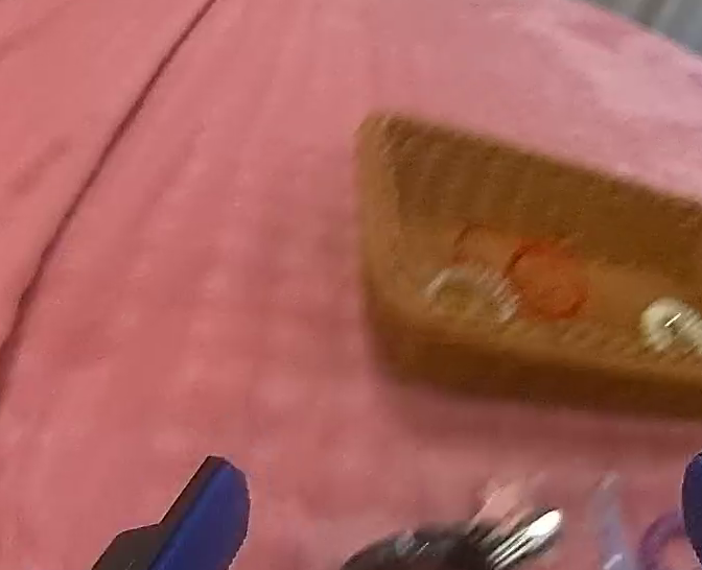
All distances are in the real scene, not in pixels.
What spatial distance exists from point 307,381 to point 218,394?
0.133 ft

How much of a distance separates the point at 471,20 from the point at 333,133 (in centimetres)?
52.5

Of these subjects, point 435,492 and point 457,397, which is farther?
point 457,397

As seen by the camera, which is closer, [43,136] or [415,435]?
[415,435]

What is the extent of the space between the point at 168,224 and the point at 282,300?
0.078 m

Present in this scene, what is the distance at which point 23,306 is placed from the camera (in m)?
0.263

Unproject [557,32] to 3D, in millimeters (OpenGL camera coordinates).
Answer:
(337, 432, -993)

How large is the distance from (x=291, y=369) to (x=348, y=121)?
26.3 centimetres

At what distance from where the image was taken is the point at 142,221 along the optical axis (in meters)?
0.329

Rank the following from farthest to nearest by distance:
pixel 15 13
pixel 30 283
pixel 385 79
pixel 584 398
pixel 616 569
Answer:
pixel 385 79
pixel 15 13
pixel 584 398
pixel 30 283
pixel 616 569

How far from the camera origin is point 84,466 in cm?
21.6

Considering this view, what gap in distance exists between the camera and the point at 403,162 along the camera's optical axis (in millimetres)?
379

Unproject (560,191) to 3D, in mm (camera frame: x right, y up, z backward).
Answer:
(135, 62, -400)

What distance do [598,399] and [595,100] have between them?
55.0 cm

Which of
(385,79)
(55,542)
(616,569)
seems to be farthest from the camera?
(385,79)

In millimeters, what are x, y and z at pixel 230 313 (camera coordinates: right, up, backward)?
(-57, -13, -297)

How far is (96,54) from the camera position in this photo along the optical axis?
43.7 cm

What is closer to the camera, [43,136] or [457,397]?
[457,397]

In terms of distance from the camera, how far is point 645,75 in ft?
3.178

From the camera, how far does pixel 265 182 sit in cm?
39.0

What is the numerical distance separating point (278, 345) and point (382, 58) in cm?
42.6

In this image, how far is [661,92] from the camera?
0.902m

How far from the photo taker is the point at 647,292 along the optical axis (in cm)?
39.9
